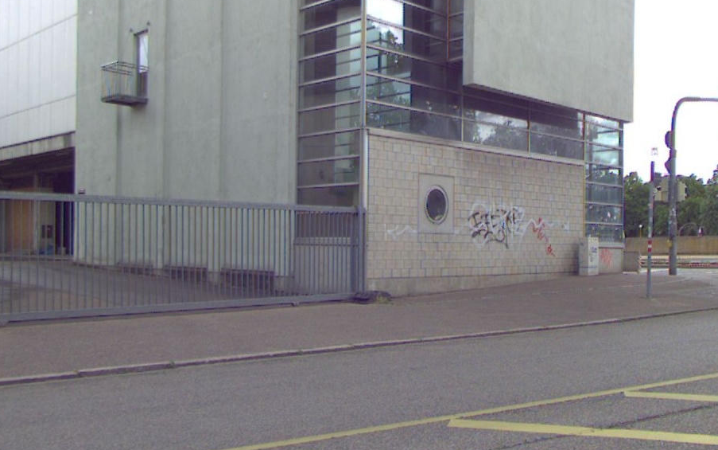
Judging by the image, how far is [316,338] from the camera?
36.1 ft

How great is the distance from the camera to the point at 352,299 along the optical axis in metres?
16.2

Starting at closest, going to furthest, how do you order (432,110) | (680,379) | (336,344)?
(680,379)
(336,344)
(432,110)

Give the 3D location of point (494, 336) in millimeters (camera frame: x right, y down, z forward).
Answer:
(1938, 1524, 11124)

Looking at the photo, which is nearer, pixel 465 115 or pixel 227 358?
pixel 227 358

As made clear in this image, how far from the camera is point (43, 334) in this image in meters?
10.7

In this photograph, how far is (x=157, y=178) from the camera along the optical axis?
2345cm

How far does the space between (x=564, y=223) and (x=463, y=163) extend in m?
5.06

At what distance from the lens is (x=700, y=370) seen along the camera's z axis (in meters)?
8.00

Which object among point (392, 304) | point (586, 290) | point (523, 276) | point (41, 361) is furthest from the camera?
point (523, 276)

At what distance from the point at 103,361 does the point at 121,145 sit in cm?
1739

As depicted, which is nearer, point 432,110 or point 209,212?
point 432,110

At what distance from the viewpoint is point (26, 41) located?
34788 mm

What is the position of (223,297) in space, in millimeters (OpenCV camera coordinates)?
(-2542, 1303, 14729)

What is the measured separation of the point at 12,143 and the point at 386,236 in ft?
80.2

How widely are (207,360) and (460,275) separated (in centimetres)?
1155

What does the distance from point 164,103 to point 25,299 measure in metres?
9.96

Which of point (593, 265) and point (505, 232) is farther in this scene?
point (593, 265)

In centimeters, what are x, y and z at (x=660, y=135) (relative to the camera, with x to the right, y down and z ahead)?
(1019, -291, 2634)

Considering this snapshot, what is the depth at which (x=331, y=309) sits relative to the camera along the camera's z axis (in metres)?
14.3

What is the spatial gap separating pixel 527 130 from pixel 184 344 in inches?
571

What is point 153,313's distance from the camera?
43.1ft

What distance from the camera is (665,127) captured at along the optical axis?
26.3m
